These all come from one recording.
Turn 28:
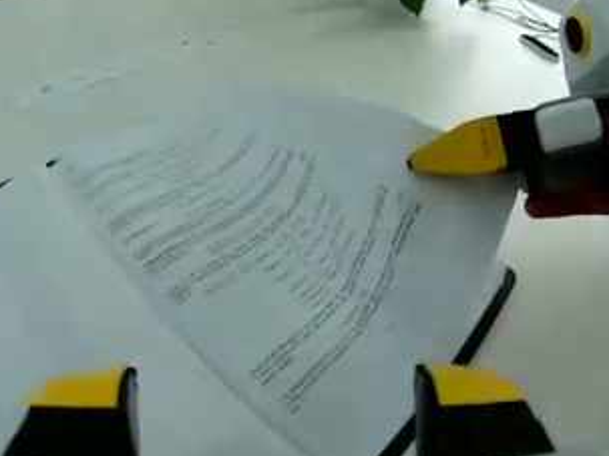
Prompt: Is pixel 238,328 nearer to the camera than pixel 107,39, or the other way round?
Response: Pixel 238,328 sits closer.

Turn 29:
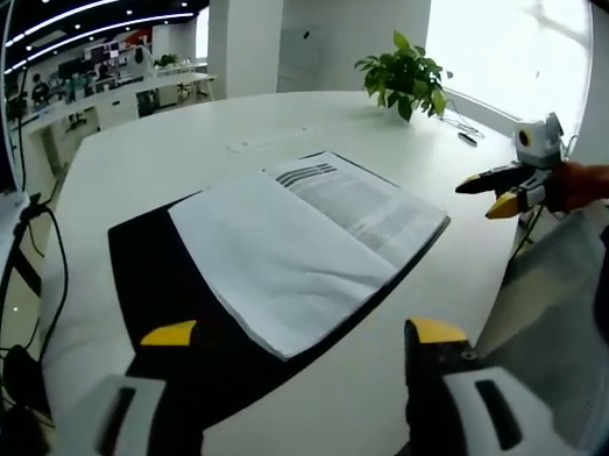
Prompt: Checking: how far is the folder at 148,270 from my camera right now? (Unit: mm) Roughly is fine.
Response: About 258 mm from the camera.

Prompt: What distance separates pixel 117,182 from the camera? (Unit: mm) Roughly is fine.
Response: Around 400 mm.

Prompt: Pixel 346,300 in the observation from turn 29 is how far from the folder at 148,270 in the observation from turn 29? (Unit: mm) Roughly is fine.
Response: Estimated: 239 mm.

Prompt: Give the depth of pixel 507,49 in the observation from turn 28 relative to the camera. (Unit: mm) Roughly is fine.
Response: About 734 mm from the camera.

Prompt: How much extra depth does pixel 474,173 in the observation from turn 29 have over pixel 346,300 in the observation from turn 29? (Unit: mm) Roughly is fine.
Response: It's 333 mm farther away.

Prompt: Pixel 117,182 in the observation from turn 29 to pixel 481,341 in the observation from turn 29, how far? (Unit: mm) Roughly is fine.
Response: The distance is about 670 mm.

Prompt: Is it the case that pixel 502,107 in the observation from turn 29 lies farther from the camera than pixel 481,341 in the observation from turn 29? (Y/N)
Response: Y.

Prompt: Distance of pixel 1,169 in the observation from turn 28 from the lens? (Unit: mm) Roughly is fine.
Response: Close to 284 mm.

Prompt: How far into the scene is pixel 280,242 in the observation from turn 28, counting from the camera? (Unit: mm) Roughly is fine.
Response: Pixel 280,242 in the observation from turn 28 sits about 265 mm away.

